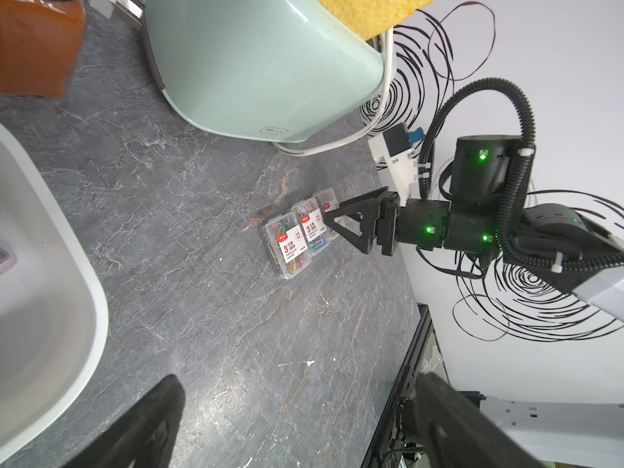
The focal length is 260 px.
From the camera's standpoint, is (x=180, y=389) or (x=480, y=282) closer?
(x=180, y=389)

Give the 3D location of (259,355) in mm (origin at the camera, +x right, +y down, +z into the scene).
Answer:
(-59, 128, 288)

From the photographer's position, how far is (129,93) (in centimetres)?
22.9

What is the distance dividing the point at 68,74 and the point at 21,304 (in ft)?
0.472

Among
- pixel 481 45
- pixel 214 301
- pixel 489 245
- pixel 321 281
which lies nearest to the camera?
pixel 214 301

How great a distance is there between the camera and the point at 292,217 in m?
0.341

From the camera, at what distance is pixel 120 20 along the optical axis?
0.234 metres

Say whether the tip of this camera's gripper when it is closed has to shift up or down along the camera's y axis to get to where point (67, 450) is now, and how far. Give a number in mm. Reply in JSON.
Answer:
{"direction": "down", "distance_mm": 81}

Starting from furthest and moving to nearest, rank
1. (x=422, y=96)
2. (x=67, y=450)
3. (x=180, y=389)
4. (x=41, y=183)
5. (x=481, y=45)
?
(x=422, y=96) → (x=481, y=45) → (x=67, y=450) → (x=41, y=183) → (x=180, y=389)

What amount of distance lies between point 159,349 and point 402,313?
514 mm

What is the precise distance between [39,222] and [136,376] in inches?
5.02

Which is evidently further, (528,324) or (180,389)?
(528,324)

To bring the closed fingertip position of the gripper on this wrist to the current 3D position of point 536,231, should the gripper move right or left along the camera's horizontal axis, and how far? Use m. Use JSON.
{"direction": "right", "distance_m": 0.231}

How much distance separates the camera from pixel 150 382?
203 millimetres

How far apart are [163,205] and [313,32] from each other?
0.183m

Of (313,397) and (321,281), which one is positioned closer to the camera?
(313,397)

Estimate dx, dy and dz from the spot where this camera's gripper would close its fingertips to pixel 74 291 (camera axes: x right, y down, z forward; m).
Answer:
(-0.132, -0.021, 0.049)

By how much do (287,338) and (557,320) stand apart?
2.034 ft

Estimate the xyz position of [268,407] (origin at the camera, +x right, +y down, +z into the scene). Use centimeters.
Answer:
(-4.9, 18.0, 28.5)

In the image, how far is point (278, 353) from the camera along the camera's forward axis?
1.014 ft

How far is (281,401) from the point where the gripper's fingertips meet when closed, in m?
0.246

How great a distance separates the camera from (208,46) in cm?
19.8

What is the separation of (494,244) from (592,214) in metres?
0.388

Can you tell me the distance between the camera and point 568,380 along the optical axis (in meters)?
0.612

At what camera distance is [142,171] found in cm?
22.7

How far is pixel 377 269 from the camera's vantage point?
0.545 metres

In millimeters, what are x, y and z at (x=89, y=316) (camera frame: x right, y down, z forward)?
(-122, 43, 137)
